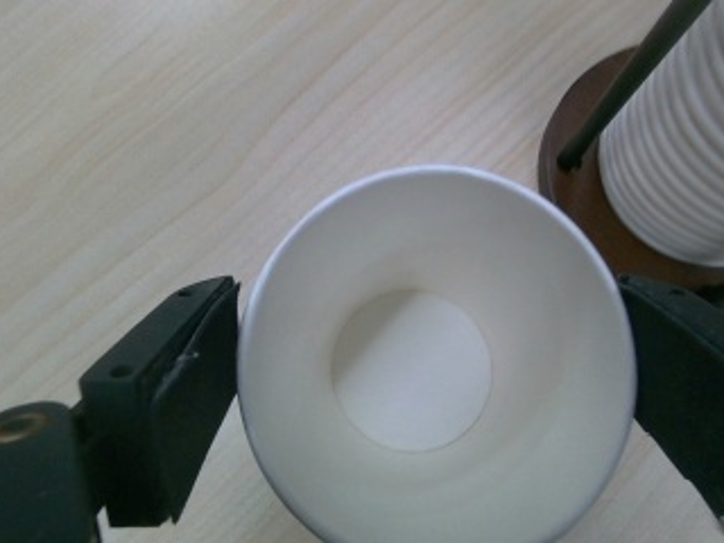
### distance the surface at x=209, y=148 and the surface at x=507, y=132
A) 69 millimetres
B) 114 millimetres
B) 114 millimetres

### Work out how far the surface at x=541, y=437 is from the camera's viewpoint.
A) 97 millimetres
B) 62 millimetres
A) 97 millimetres

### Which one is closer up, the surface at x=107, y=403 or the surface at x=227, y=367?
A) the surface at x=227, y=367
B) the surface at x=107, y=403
B) the surface at x=107, y=403

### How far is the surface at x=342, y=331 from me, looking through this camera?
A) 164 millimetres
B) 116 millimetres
A) 164 millimetres

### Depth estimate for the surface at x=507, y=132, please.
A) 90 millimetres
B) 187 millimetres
B) 187 millimetres

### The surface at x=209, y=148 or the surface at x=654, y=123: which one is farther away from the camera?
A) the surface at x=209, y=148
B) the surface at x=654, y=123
A) the surface at x=209, y=148

